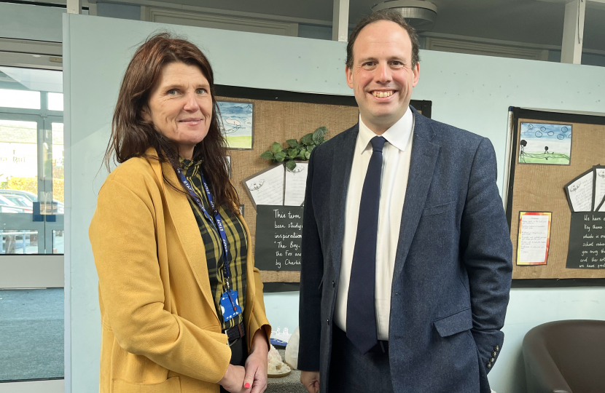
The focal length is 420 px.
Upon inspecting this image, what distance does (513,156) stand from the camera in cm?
263

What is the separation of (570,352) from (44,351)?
11.7ft

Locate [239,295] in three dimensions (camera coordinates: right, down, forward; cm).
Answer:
(-19, 30, 127)

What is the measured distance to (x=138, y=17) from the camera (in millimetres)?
3109

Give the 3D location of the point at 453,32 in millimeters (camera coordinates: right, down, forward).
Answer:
(1341, -1464, 3736)

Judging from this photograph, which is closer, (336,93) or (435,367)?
(435,367)

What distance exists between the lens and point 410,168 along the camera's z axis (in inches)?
48.2

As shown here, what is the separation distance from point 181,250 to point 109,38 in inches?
60.0

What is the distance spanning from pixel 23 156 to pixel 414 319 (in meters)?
2.81

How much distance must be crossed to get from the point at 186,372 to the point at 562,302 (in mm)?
2655

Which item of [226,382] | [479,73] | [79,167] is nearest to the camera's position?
[226,382]

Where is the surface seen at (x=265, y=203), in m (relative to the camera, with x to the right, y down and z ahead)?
(-0.21, 0.04, 2.35)

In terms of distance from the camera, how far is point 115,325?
3.28ft

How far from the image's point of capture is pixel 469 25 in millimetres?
3543

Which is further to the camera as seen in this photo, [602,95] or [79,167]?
[602,95]

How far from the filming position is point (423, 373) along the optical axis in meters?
1.16

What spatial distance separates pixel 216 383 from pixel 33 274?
7.49 feet

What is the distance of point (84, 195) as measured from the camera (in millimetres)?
2109

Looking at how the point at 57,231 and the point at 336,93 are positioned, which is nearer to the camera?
the point at 336,93

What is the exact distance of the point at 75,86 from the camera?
2070mm

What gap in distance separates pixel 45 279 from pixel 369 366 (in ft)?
8.24

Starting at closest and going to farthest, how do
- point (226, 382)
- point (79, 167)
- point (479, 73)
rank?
point (226, 382) < point (79, 167) < point (479, 73)

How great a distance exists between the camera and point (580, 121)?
2703 mm
